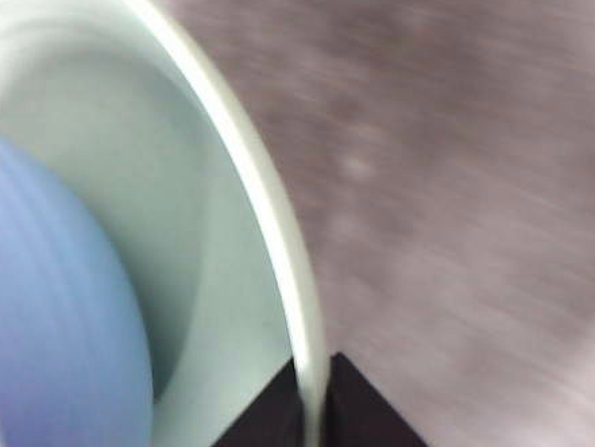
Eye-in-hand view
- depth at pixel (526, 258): 0.18 m.
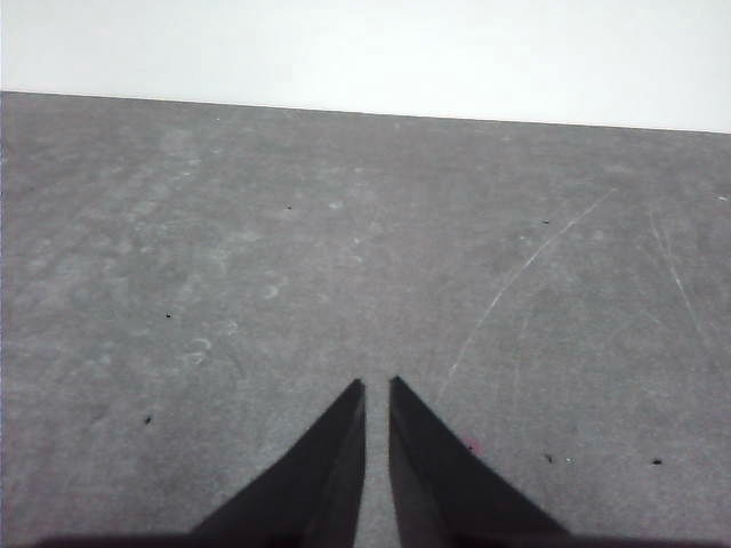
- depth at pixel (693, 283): 0.39 m.
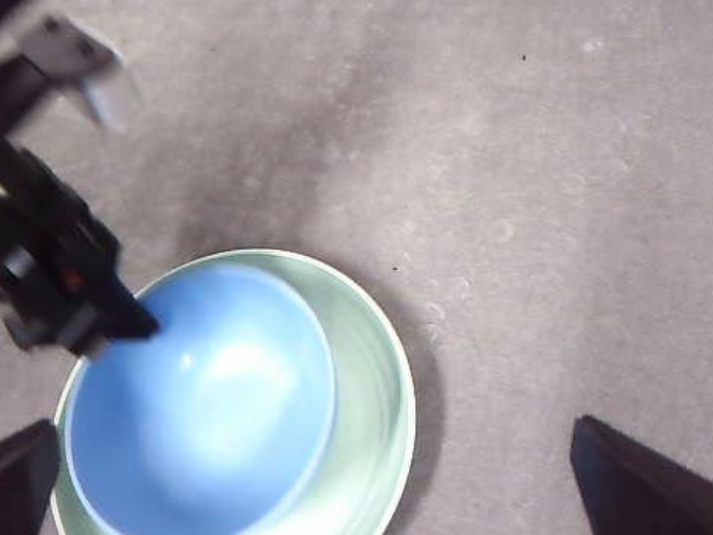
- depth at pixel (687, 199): 0.39 m.
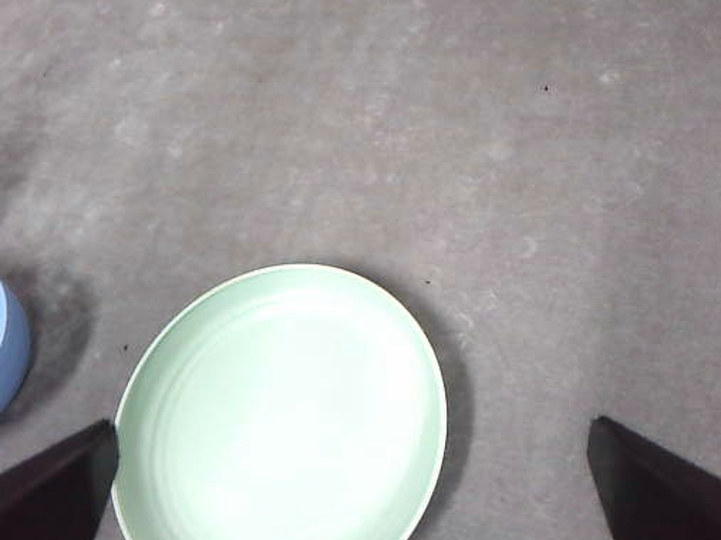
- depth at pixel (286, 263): 0.44 m.
